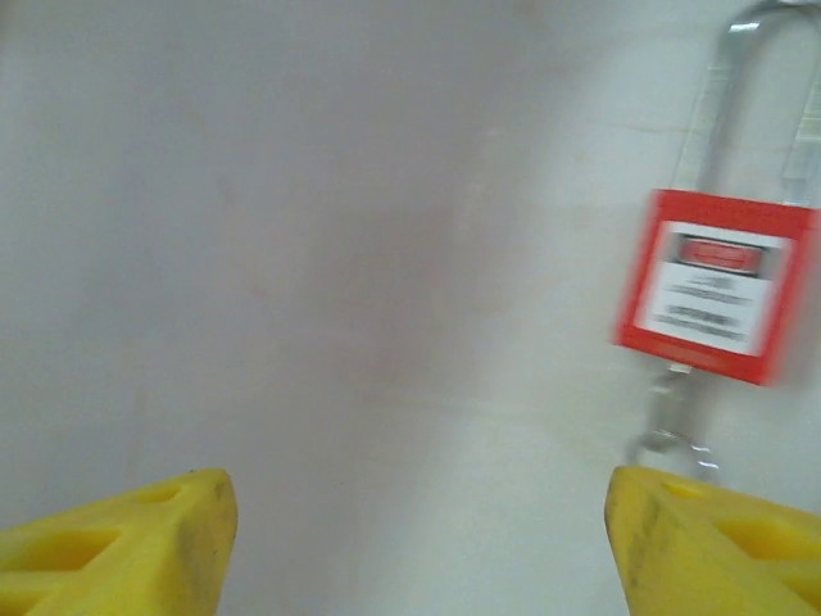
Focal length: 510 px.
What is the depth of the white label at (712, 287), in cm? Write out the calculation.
True size: about 3.0 cm
Opposite edges: (697, 342), (728, 229)
Size in the image = sqrt((728 - 697)^2 + (342 - 229)^2) = 117 px
Depth = focal length * true size / size in the image = 510 * 3.0 / 117 = 13.1 cm
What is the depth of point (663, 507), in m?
0.07
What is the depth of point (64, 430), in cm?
33.4
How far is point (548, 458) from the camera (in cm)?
17.1
